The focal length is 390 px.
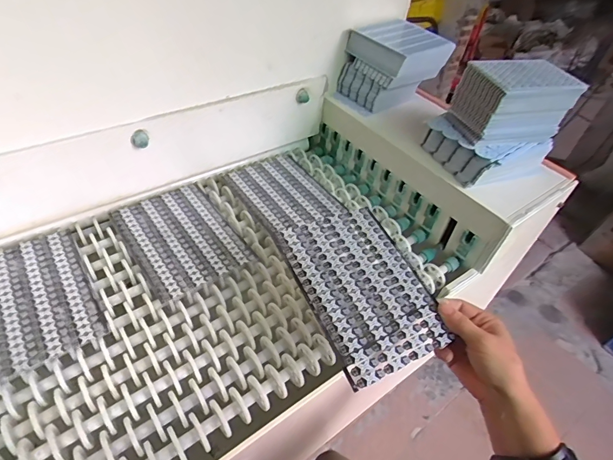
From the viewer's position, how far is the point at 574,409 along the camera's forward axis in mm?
1495

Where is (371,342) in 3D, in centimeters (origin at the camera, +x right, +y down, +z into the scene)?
(6.6, 11.5, 39.6)

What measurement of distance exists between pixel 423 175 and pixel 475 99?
0.127m

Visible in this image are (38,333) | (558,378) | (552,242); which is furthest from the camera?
(552,242)

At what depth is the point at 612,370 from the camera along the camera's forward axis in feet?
5.057

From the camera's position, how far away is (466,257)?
60.1 centimetres

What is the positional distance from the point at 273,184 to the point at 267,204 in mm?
50

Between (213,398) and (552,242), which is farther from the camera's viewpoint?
(552,242)

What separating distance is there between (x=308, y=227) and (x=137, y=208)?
0.295m

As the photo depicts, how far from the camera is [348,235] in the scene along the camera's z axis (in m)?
0.479

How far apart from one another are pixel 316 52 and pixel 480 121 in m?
0.317

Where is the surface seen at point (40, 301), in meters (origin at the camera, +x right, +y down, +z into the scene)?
(-0.328, 0.088, 0.477)

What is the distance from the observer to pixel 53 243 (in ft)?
1.781

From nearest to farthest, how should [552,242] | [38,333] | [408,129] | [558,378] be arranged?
[38,333], [408,129], [558,378], [552,242]

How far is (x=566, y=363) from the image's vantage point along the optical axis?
1573 millimetres

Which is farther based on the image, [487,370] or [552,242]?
[552,242]

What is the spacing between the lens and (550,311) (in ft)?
5.777

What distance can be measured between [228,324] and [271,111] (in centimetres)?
37.9

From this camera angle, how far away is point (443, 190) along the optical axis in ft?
1.920

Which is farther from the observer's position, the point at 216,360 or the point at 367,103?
the point at 367,103

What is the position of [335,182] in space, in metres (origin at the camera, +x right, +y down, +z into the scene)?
(0.054, -0.090, 0.727)

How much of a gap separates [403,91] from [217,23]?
0.342 m

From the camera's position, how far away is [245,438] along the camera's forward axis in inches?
16.39
